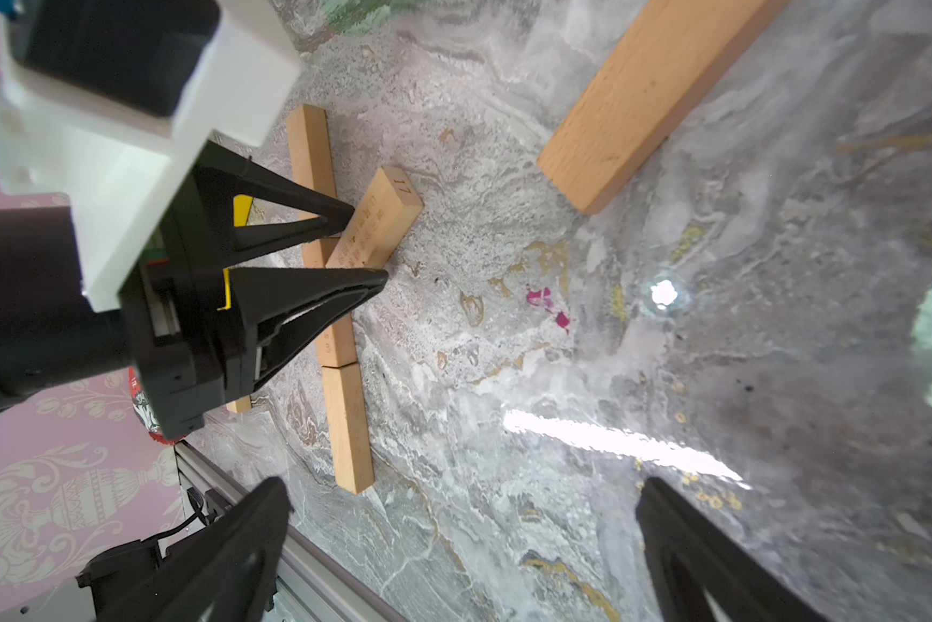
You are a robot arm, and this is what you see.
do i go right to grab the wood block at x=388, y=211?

Nope

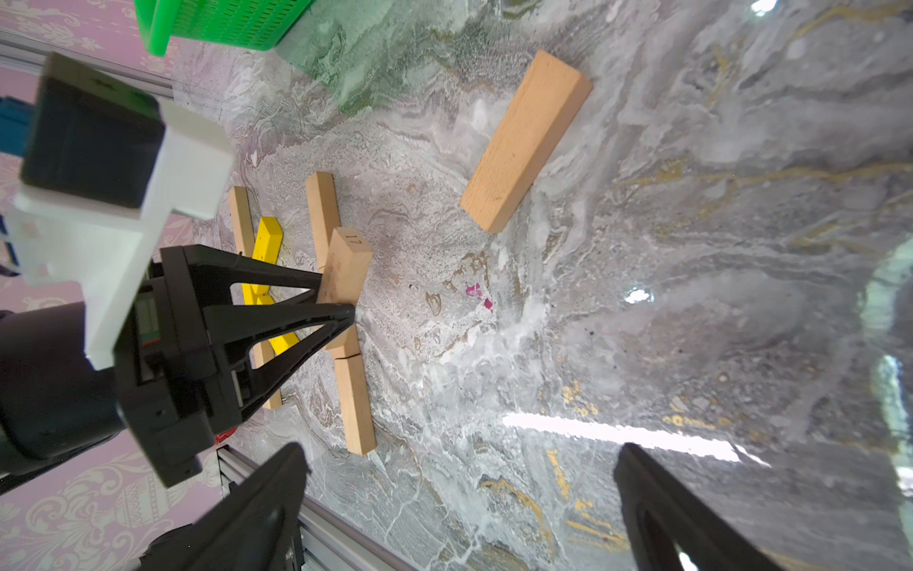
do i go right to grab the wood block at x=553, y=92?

Yep

